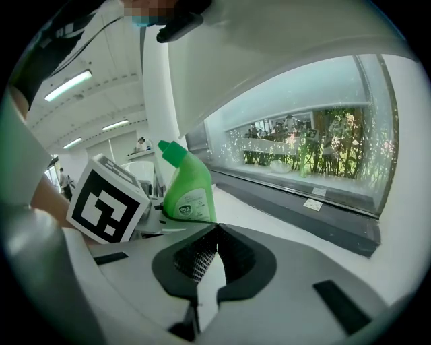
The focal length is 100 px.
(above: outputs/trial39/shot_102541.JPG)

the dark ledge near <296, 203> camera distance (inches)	9
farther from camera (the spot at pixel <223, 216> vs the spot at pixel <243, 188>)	spot at pixel <243, 188>
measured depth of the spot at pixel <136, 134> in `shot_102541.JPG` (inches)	170
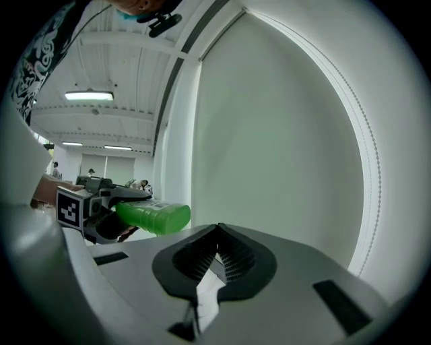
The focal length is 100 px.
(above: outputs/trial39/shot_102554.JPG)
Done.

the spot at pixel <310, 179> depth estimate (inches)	5
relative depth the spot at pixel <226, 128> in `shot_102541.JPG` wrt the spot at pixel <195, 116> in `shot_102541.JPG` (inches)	16
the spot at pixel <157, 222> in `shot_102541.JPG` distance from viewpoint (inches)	4
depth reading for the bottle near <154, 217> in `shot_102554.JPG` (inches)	5
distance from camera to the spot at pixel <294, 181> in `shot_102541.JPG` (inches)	13
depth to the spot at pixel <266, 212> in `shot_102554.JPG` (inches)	8
